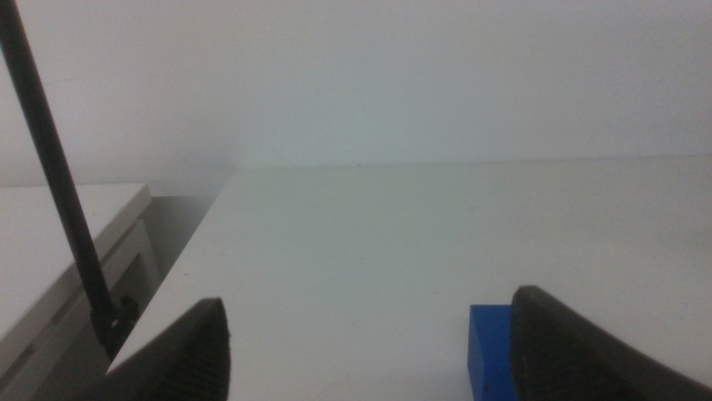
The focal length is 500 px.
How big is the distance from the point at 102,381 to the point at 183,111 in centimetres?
58.8

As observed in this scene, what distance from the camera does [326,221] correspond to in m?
0.522

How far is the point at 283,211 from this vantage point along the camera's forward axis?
54.8 centimetres

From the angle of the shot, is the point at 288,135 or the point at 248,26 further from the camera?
the point at 288,135

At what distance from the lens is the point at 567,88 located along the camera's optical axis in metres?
0.586

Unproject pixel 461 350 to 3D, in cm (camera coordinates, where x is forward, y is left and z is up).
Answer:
(34.5, -6.8, -10.1)

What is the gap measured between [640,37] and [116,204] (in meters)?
0.623

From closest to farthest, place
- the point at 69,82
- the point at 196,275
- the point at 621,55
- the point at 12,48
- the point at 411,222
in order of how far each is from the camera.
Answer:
the point at 12,48
the point at 196,275
the point at 411,222
the point at 621,55
the point at 69,82

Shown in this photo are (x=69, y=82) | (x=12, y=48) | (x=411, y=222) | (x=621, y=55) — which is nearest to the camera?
(x=12, y=48)

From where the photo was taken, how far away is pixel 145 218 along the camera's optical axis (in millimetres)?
697

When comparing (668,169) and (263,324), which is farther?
(668,169)

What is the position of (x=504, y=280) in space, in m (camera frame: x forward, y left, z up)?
(0.415, -0.118, -0.063)

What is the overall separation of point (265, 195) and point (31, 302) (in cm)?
24.9

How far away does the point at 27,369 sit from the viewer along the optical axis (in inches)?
16.17

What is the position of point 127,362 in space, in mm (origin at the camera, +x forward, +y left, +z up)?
(87, 40, -27)

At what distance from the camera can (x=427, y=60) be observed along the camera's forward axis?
0.578 metres

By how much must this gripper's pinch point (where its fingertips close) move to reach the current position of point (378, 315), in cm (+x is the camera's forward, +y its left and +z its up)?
(26.4, -0.9, -5.7)

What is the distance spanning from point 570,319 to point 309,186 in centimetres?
51.6

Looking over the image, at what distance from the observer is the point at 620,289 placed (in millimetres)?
396

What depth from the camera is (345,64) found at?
0.585m

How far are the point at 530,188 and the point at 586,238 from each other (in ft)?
0.370

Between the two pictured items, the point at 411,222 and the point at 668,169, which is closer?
the point at 411,222

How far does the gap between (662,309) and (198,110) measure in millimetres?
527

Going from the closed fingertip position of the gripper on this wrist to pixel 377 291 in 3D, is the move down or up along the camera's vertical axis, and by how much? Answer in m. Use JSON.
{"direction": "down", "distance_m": 0.043}

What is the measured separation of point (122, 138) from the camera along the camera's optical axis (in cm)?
64.6

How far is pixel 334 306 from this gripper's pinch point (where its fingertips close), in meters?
0.283

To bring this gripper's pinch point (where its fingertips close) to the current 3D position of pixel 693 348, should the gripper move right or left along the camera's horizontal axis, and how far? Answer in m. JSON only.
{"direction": "right", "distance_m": 0.217}
